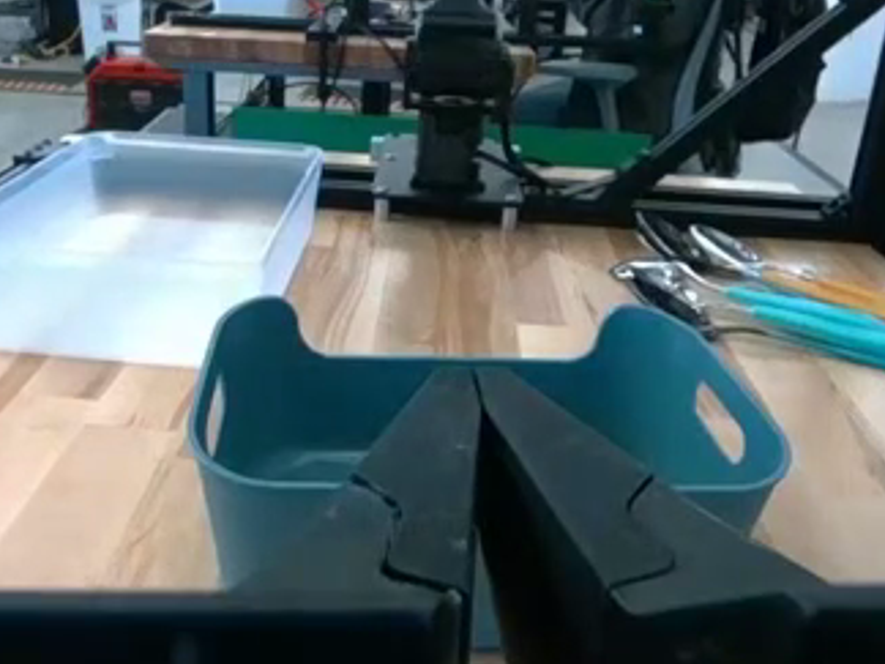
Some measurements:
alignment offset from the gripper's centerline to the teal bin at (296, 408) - left by 0.057 m and down by 0.149 m
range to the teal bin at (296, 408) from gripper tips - 0.307 m
